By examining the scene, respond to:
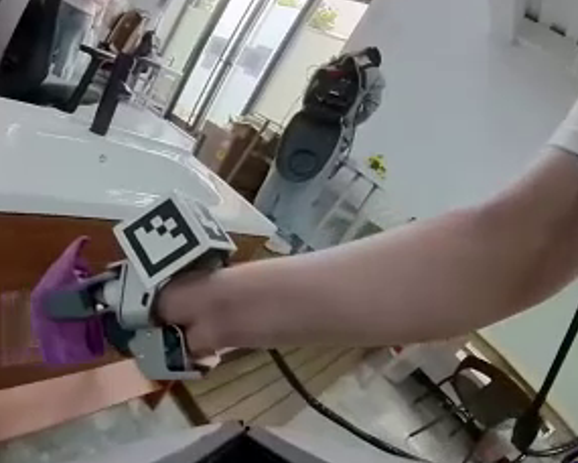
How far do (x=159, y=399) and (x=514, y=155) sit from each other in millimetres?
3645

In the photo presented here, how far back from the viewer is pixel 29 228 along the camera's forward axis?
0.354 metres

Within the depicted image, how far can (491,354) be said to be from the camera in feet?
6.204

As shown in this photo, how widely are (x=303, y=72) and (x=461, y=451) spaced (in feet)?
16.460

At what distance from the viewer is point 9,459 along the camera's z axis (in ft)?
1.799

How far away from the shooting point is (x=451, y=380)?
224.7cm

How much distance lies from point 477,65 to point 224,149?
2.925 metres

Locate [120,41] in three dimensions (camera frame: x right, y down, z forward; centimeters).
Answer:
(-334.2, -413.7, 542.6)

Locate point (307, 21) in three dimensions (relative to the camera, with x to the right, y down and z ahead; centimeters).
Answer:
(36.7, -332.3, 449.5)

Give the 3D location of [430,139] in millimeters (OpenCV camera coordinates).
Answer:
(1534, -1013, 3222)

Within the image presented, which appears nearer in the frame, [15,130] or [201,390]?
[15,130]

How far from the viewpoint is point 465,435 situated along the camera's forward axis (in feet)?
8.030

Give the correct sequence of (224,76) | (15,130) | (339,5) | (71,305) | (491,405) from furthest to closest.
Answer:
(224,76) → (339,5) → (491,405) → (15,130) → (71,305)

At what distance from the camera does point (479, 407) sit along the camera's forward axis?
6.219 feet

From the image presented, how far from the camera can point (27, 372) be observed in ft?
1.487

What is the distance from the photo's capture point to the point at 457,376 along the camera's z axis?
2183mm

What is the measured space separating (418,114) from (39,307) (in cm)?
375.3

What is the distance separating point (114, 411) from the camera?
3.112 ft

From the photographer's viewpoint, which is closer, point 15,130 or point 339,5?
point 15,130

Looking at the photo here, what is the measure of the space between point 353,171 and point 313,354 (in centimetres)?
162.1

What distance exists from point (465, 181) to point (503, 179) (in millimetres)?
390

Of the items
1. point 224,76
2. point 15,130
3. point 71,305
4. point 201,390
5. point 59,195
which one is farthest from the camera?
point 224,76
